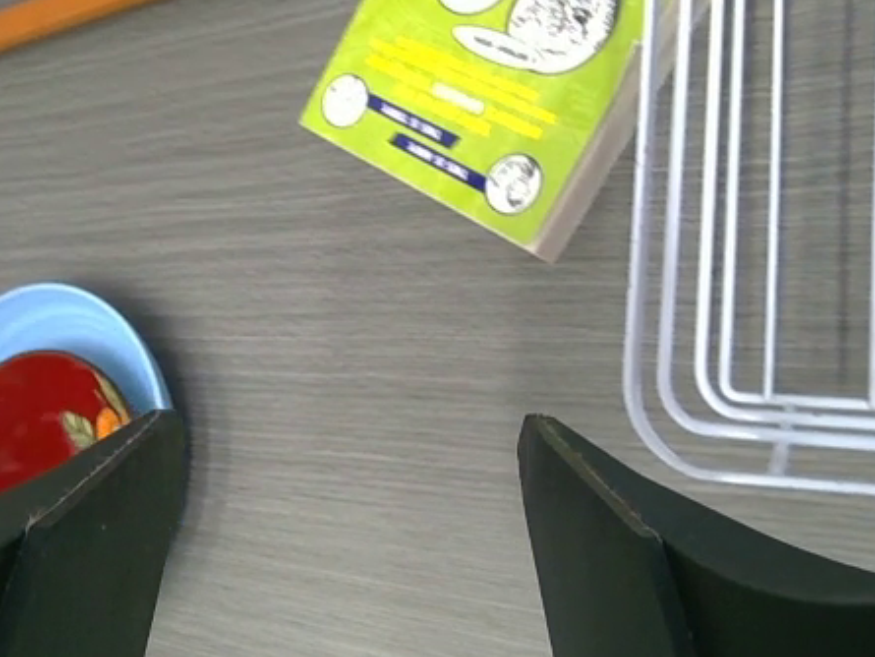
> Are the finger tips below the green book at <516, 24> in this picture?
Yes.
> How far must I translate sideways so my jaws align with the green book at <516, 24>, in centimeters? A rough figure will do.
Roughly 6 centimetres right for the green book at <516, 24>.
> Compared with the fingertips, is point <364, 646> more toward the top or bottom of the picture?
Point <364, 646> is nearer the bottom of the picture than the fingertips.
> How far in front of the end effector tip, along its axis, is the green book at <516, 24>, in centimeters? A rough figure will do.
Looks like 20 centimetres.
